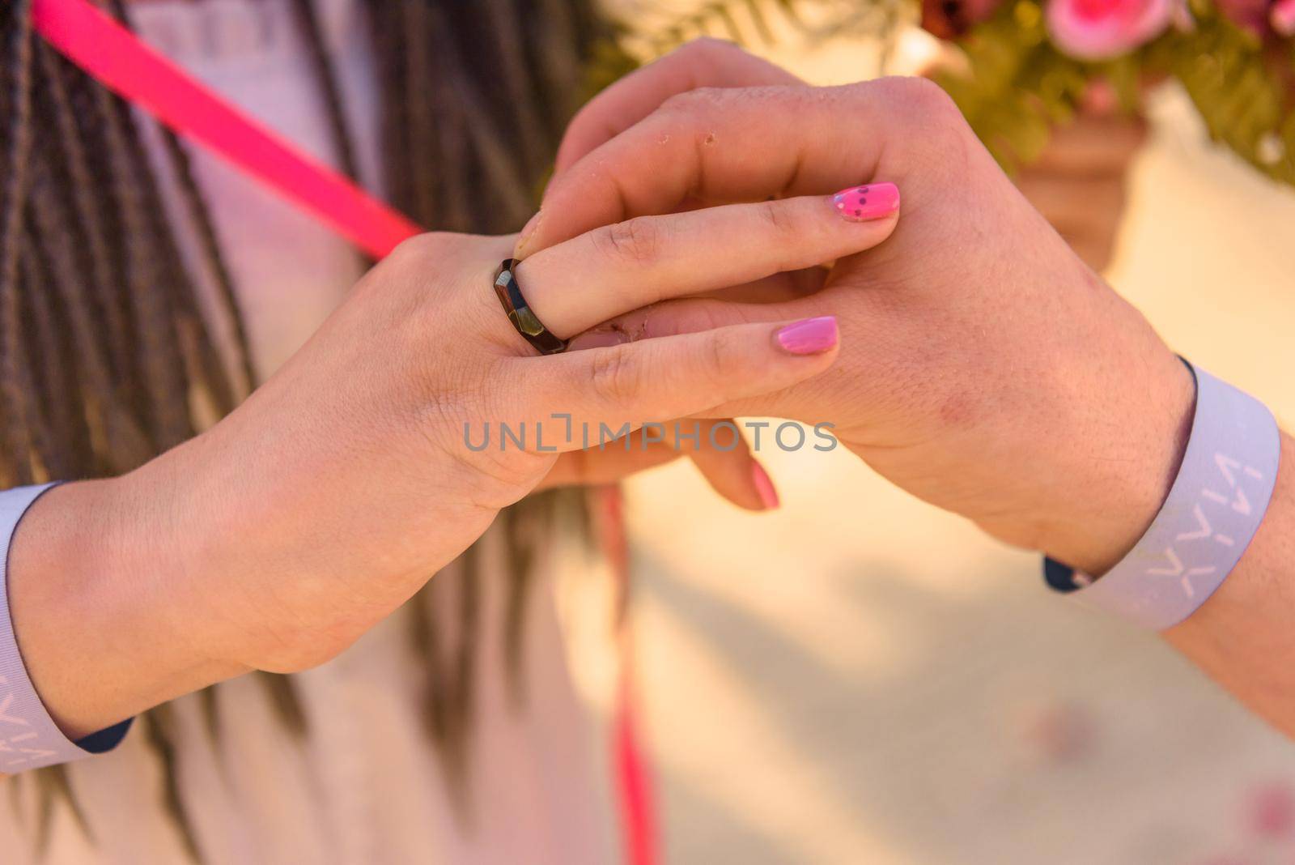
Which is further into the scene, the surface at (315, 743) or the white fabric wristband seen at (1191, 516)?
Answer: surface at (315, 743)
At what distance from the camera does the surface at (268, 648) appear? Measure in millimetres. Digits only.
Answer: 260
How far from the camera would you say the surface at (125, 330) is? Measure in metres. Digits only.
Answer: 0.308
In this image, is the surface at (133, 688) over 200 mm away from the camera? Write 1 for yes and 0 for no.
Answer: 1
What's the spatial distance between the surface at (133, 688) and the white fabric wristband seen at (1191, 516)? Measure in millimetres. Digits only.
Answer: 221
